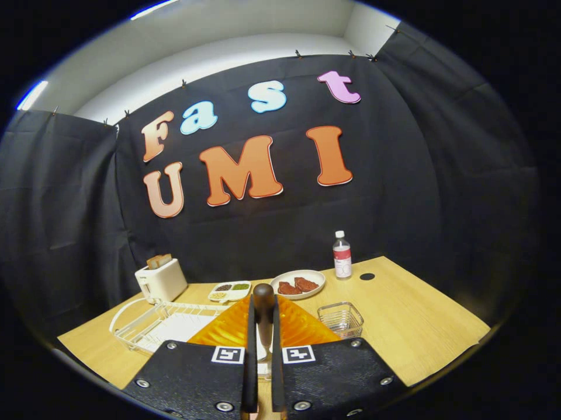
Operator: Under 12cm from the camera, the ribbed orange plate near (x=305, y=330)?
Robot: Yes
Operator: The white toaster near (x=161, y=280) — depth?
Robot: The white toaster near (x=161, y=280) sits about 52.3cm away.
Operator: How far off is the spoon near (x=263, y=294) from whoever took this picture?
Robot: 11.1cm.
